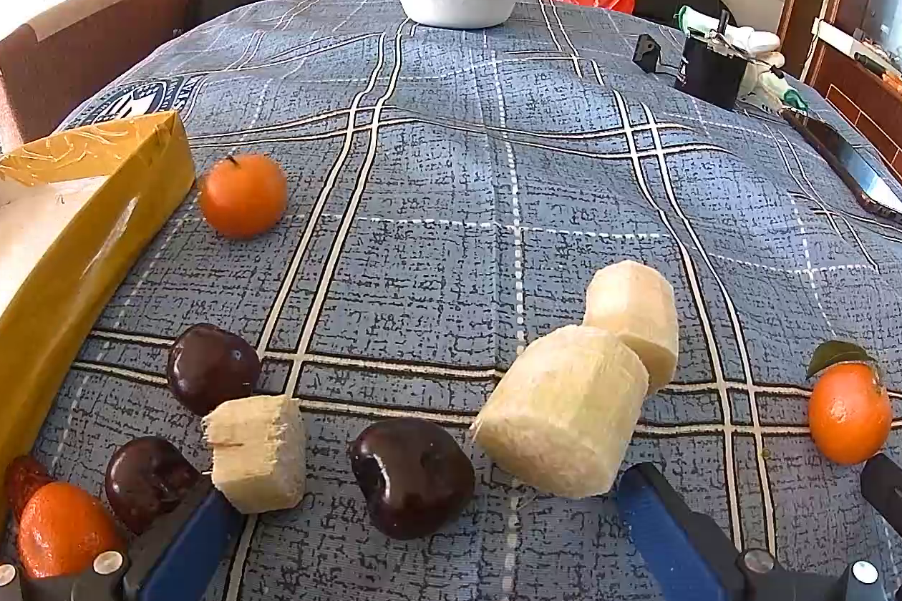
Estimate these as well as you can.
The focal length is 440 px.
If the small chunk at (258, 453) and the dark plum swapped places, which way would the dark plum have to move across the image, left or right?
left
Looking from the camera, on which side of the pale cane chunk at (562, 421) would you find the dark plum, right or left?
left
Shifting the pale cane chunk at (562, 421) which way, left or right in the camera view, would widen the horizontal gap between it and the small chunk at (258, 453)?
right
